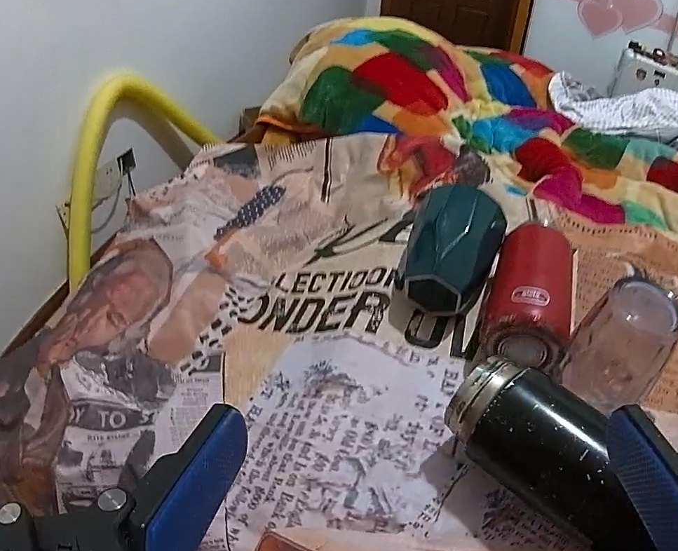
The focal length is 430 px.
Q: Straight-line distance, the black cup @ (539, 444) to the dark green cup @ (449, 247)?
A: Roughly 15.6 cm in a straight line.
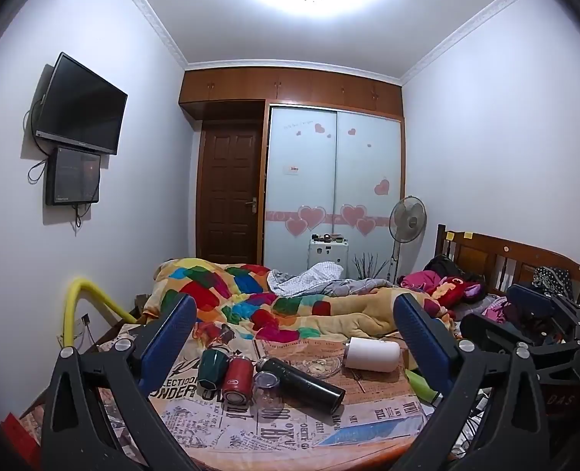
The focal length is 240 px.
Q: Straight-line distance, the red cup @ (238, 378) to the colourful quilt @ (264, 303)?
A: Roughly 59.7 cm in a straight line.
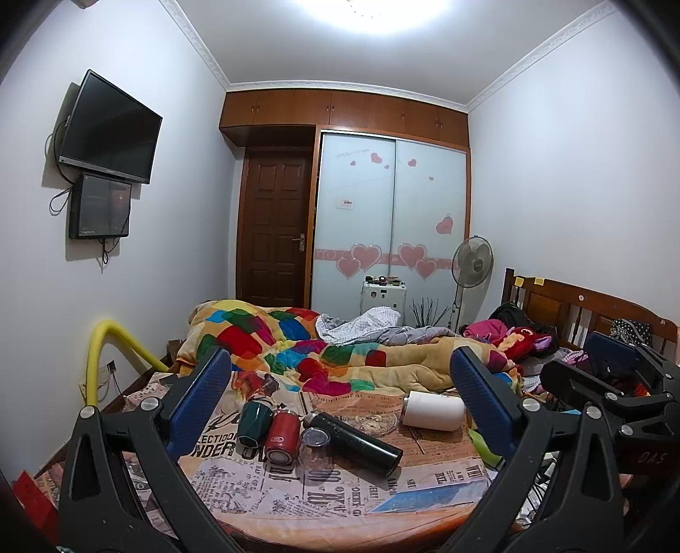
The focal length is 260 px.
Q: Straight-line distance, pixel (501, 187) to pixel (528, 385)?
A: Roughly 157.9 cm in a straight line.
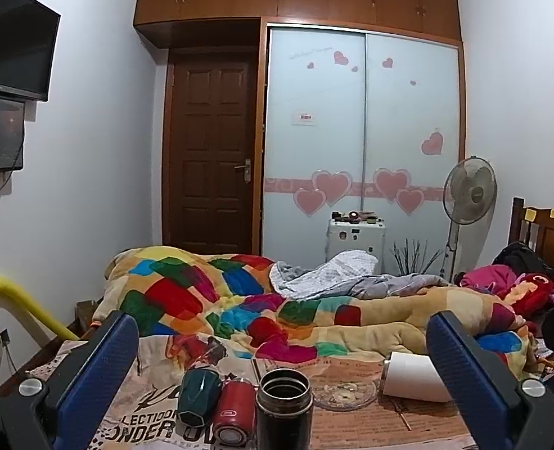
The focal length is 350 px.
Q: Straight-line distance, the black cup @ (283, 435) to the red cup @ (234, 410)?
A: Roughly 18.2 cm in a straight line.
